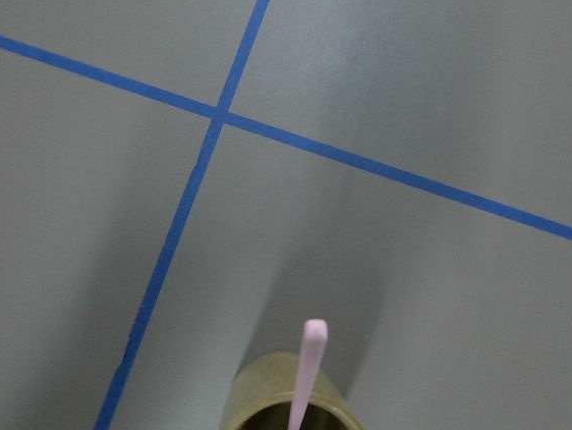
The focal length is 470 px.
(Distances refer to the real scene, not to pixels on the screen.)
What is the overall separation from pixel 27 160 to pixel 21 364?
15.3cm

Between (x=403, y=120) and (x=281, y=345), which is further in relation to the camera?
(x=403, y=120)

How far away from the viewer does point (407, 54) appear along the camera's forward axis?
0.393 metres

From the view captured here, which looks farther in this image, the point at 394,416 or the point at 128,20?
the point at 128,20

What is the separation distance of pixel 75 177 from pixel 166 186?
0.070 m

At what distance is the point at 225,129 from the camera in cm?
37.6

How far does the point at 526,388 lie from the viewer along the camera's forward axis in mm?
359

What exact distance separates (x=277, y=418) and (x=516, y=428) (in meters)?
0.183

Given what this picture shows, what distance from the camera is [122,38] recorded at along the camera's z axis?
0.383 metres

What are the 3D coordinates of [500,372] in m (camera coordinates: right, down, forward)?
(0.165, 0.121, 0.360)

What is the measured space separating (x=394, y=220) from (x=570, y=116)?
0.177 meters

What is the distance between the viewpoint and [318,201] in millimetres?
372

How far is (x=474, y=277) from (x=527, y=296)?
0.146ft

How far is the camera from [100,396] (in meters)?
0.343

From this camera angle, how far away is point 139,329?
0.352 m

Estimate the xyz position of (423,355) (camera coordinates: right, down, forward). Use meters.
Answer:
(0.106, 0.107, 0.359)

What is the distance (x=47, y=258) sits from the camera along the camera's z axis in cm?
35.6

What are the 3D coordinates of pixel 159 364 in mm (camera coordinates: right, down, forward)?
(-94, 110, 349)

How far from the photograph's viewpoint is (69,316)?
0.351 meters

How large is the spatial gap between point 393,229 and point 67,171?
25.8cm

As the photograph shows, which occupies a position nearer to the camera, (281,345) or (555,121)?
(281,345)
